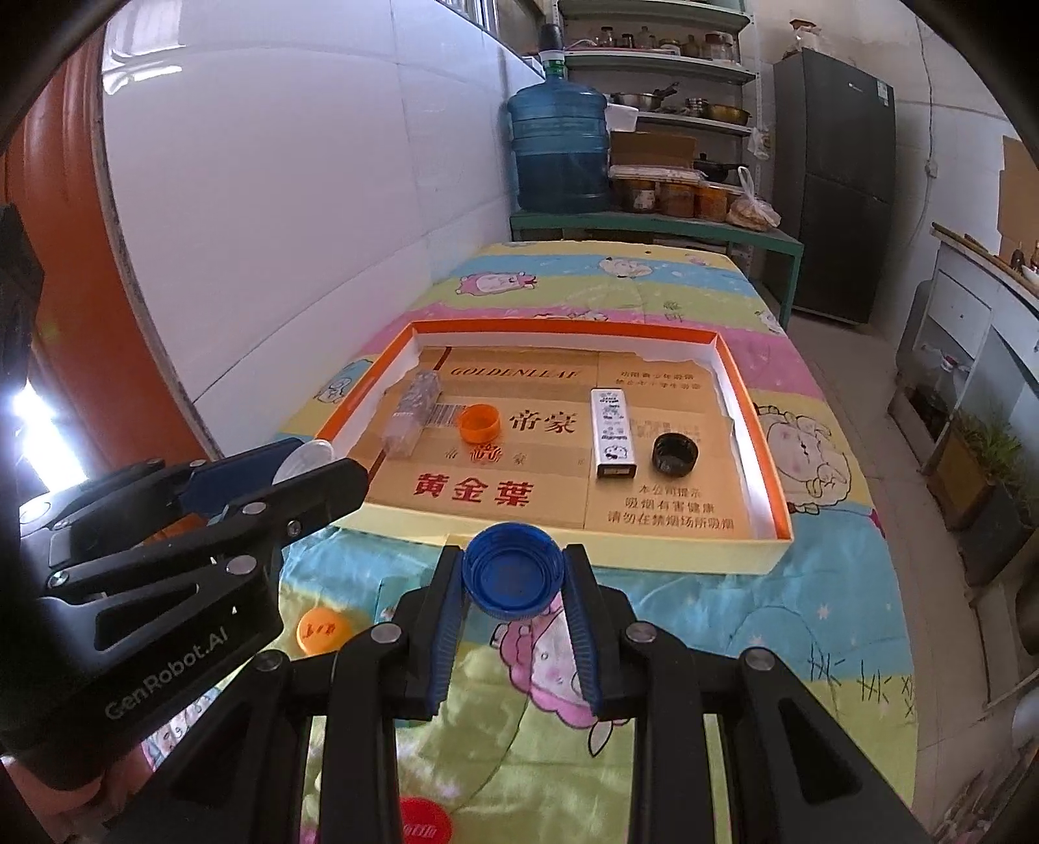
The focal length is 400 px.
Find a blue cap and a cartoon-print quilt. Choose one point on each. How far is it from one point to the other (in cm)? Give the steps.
Blue cap: pixel (510, 563), depth ~ 12.1 cm
Cartoon-print quilt: pixel (517, 757), depth ~ 13.6 cm
Offset across the image ~ 9.7 cm
Depth offset = 13.6 - 12.1 = 1.5 cm
Total distance = sqrt(offset across the image**2 + depth offset**2) = sqrt(9.7**2 + 1.5**2) = 9.8 cm
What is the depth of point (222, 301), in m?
0.245
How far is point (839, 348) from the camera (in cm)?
136.3
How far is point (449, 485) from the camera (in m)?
0.255
